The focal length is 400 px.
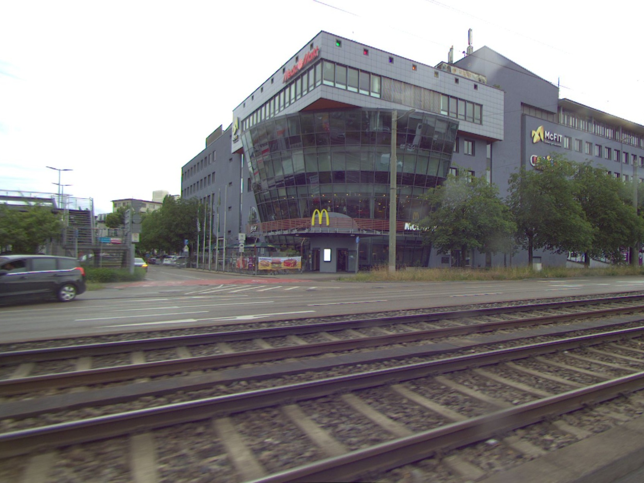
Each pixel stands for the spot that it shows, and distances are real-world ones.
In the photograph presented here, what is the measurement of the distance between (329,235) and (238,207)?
22.4 m

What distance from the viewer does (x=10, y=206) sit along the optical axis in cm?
2345

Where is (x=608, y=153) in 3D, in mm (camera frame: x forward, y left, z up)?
(59758, -44800, 13260)

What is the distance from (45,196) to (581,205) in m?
45.6

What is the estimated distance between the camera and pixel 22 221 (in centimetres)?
2291

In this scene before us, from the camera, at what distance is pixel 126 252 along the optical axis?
28.0 metres

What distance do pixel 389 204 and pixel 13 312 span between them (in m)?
21.5

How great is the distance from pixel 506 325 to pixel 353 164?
33307 mm

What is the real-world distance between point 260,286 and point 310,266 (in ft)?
69.6

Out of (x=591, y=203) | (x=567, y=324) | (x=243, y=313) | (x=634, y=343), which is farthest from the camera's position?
(x=591, y=203)

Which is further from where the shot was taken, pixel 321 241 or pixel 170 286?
pixel 321 241

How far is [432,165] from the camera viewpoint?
4107 centimetres

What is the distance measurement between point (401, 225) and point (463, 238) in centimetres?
988

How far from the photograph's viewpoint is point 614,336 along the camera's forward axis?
673 centimetres

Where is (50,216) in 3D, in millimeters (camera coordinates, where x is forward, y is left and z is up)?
(24875, 16319, 1424)

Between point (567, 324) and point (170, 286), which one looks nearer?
point (567, 324)

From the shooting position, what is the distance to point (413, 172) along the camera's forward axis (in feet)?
132

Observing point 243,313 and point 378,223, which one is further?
point 378,223

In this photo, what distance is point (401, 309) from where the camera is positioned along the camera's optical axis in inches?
366

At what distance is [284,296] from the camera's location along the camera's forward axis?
44.7 ft

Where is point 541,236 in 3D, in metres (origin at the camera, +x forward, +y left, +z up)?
(32.50, -18.57, 0.44)

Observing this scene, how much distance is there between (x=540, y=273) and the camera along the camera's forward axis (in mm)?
27739

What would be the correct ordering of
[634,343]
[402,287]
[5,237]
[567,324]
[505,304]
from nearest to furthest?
[634,343] → [567,324] → [505,304] → [402,287] → [5,237]
